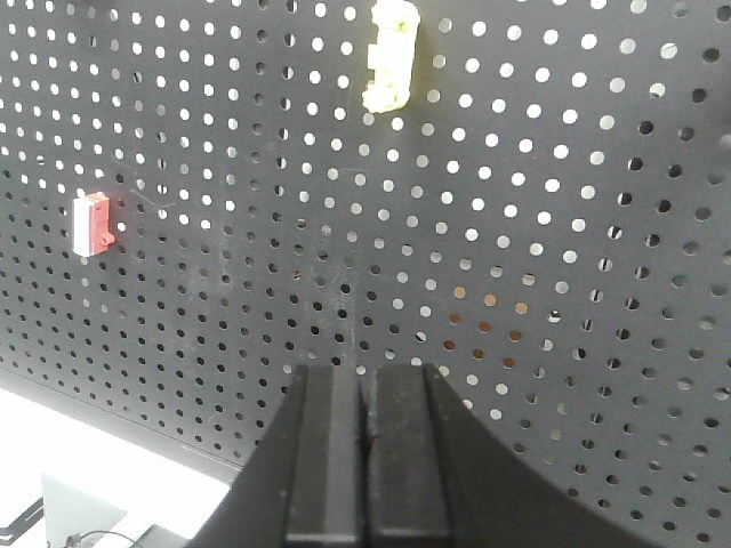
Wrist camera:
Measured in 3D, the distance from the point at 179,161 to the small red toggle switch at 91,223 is 0.07 meters.
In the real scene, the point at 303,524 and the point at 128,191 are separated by 0.34 meters, point to point.
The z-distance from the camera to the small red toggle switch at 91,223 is 0.36 meters.
